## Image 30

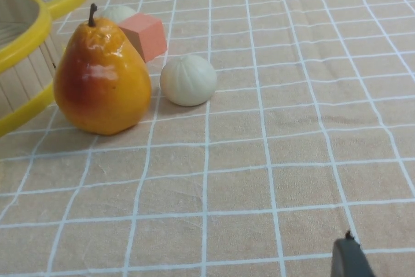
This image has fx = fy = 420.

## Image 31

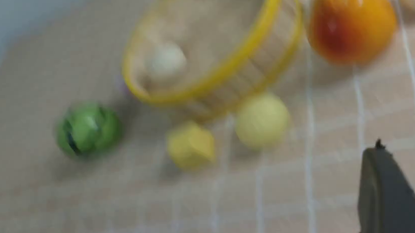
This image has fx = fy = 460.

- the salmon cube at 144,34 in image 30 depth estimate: 419 mm
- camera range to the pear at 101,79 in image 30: 308 mm
